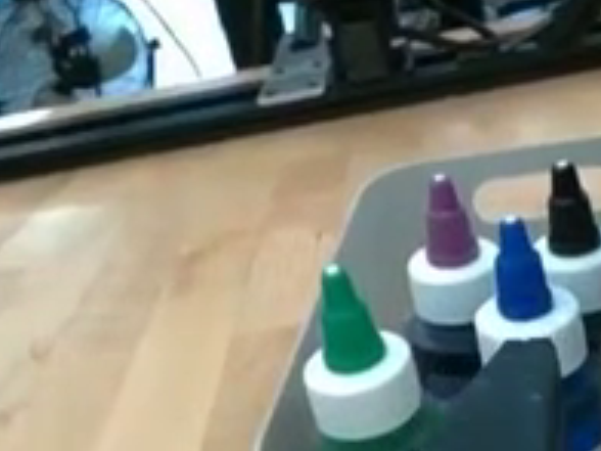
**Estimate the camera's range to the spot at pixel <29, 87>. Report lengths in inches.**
~140.6 inches

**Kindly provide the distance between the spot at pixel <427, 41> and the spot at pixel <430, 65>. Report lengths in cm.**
~3.2 centimetres

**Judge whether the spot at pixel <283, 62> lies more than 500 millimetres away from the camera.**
Yes

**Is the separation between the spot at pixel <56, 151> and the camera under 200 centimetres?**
Yes

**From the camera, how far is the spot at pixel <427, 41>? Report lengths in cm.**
~75.7 centimetres

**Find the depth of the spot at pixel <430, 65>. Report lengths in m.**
~0.734 metres

